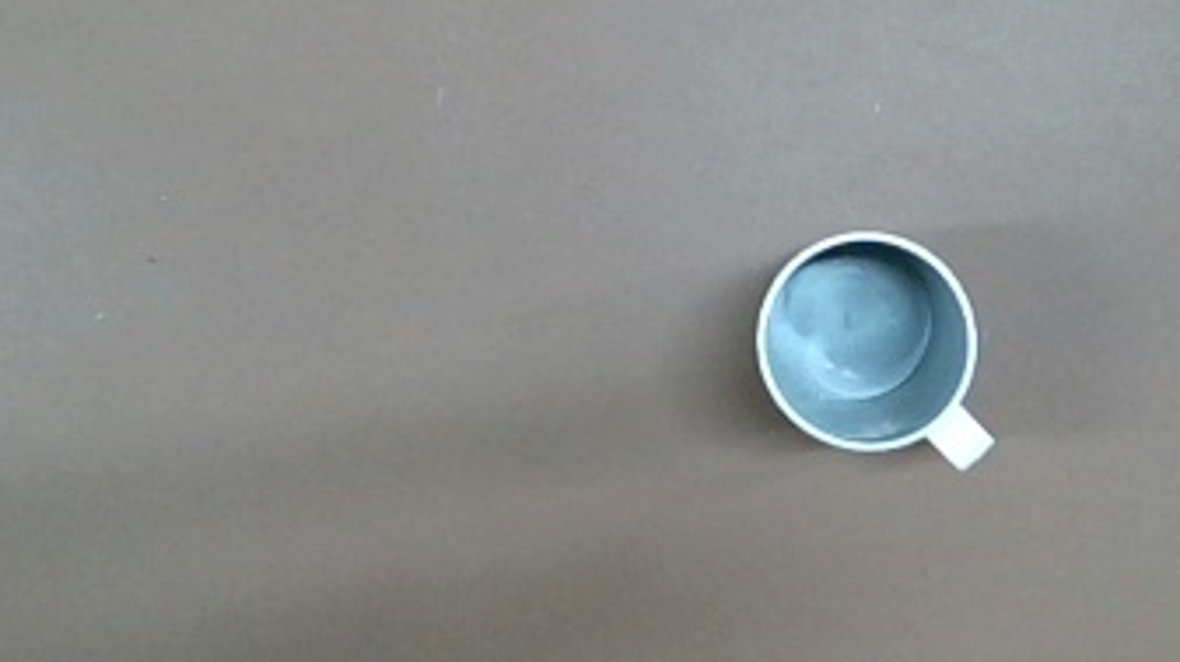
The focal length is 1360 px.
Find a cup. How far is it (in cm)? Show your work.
Pixel: (870, 345)
Opposite edges: (851, 236), (883, 451)
Size in the image = √((883 − 851)² + (451 − 236)²) = 217 px
True size ≈ 9.3 cm
Depth = focal length × true size ÷ size in the image = 1360 × 9.3 ÷ 217 = 58.3 cm
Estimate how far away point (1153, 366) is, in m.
0.600
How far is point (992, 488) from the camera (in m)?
0.608
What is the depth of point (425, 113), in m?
0.602
